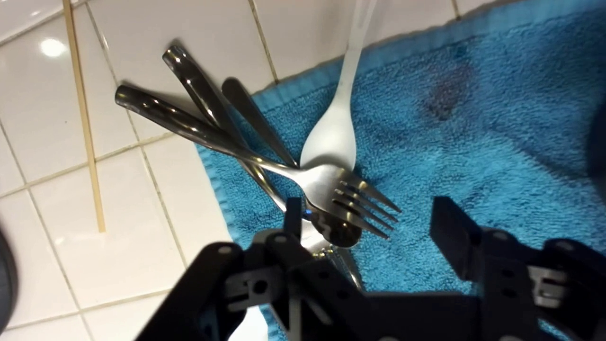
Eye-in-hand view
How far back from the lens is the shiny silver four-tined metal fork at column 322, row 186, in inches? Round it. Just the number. 8
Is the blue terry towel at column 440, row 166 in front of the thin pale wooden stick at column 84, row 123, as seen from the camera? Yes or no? yes
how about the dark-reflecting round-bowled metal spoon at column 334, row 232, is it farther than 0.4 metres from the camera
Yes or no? no
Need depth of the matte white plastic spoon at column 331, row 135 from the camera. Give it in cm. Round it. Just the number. 21
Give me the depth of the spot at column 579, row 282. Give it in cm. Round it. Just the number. 10
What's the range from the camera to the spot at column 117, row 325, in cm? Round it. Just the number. 28
